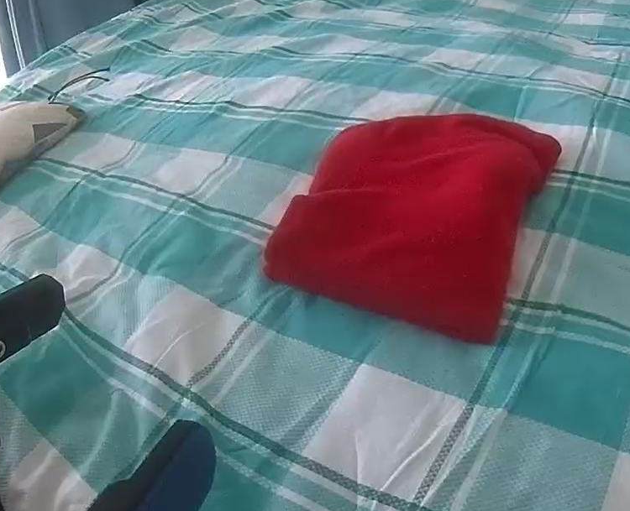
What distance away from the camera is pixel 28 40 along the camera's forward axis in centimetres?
167.2

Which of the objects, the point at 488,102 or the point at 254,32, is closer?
the point at 488,102

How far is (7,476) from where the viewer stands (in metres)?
0.30

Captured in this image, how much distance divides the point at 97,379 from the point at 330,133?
0.34 m

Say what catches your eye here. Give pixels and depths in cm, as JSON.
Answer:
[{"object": "red garment", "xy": [419, 221], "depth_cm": 37.6}]

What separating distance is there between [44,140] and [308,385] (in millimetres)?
609

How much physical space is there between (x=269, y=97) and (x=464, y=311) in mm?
420

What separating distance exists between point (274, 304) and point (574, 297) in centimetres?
22.2

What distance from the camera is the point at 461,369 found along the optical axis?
0.31 m

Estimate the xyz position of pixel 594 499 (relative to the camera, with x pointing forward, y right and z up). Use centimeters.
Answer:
(22.6, 14.4, -13.3)

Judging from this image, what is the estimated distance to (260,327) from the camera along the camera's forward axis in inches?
14.83

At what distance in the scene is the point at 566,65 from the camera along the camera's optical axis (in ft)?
1.99

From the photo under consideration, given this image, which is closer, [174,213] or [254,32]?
[174,213]

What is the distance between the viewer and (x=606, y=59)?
2.043 feet

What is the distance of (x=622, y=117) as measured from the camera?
48.0 centimetres

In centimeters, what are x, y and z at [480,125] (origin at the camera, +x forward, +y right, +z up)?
(46.4, 15.3, 12.6)

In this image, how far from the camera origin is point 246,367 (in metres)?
0.35

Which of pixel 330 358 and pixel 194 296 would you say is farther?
pixel 194 296
